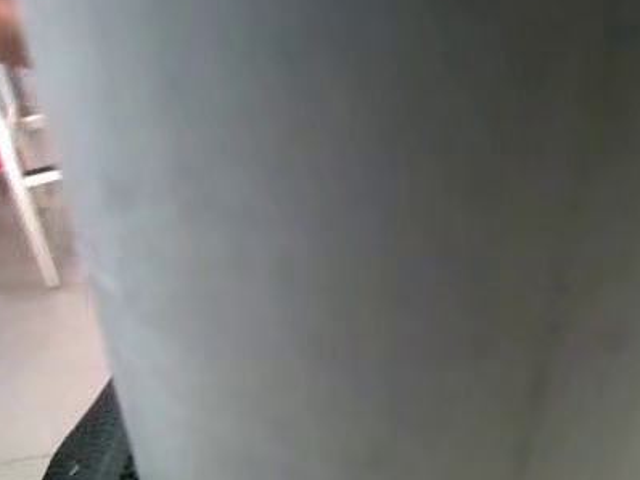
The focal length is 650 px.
what is distance of the point at <171, 313> to the camera
I need it in inches.
about 2 in
Determine whether the point at <198, 31> is positioned at a distance of less than 4 in from the camera. True or false?
true
What depth does the camera see the point at <558, 331> at? I need it in inches.
about 2 in
Not the pixel distance, the real one: how far is the point at <512, 206> from the point at <171, 313>? I need it in inches.
about 1 in
From the viewpoint of this shot, is the point at <512, 206> under 1 in away? True or false?
false
What is the depth value of the point at <250, 389>? I need it in inches.
about 2 in
What is the distance between the camera and the point at <361, 467>? I need it in inches.
about 2 in
